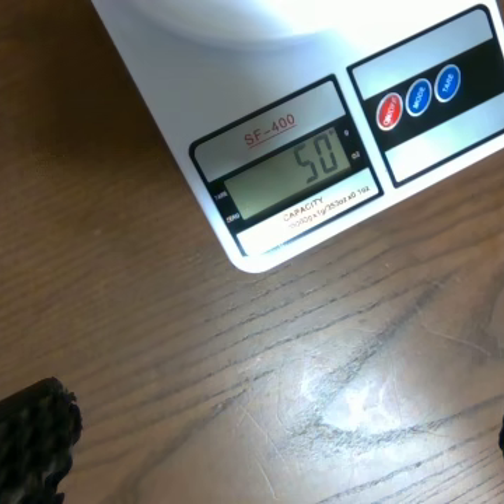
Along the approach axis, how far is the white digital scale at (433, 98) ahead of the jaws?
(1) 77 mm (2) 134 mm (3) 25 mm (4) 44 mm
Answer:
2
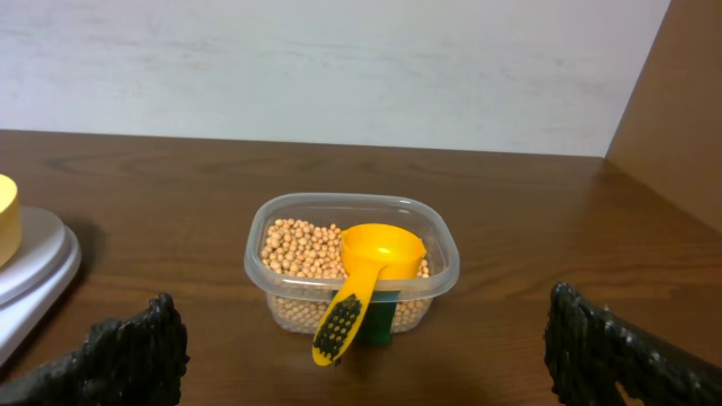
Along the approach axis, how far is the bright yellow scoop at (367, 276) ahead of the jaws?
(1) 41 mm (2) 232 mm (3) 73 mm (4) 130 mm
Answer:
4
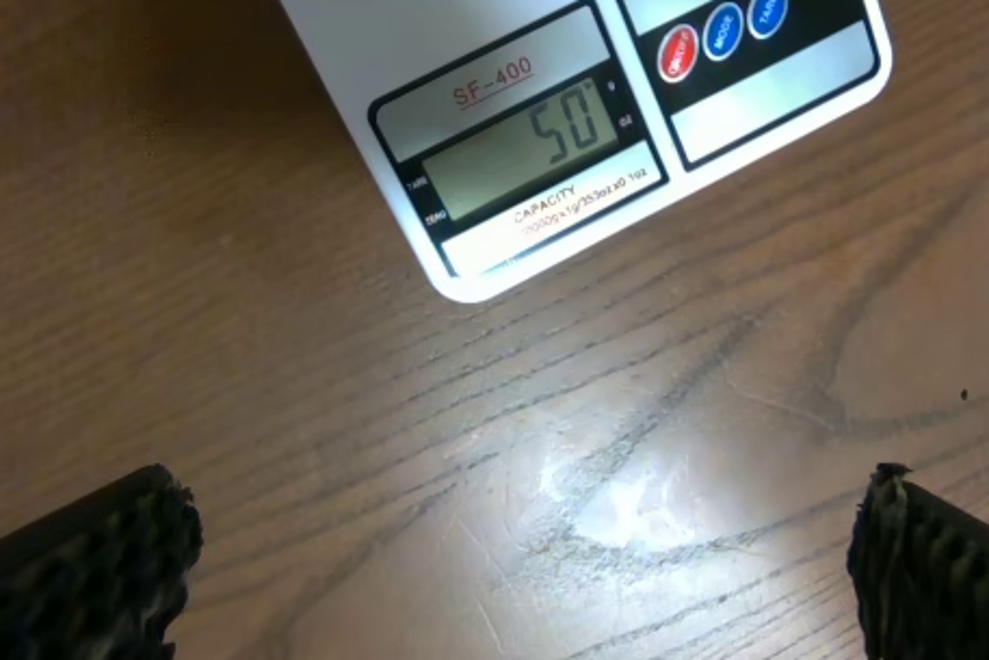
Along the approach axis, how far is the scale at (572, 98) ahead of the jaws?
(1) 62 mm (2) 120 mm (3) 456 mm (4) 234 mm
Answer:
2
